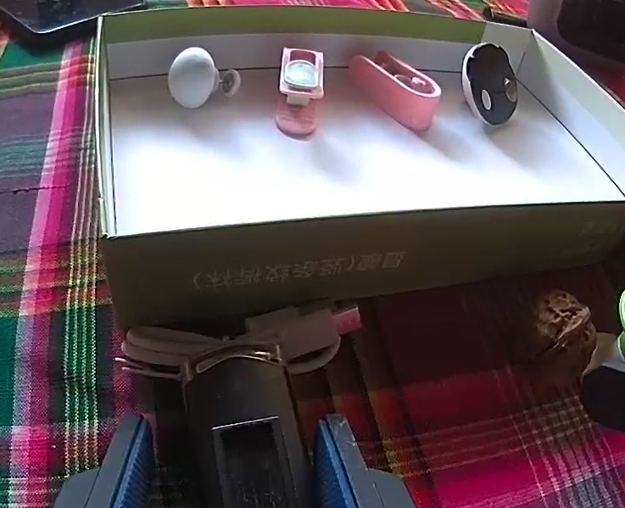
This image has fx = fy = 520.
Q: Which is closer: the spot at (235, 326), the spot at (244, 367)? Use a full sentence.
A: Of the spot at (244, 367) and the spot at (235, 326), the one nearer the lens is the spot at (244, 367).
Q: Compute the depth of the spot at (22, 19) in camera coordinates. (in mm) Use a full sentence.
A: The spot at (22, 19) lies at roughly 252 mm from the camera.
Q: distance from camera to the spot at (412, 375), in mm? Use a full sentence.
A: The spot at (412, 375) appears at a camera distance of 146 mm.
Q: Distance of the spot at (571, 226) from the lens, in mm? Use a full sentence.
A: Relative to the camera, the spot at (571, 226) sits at a depth of 163 mm.
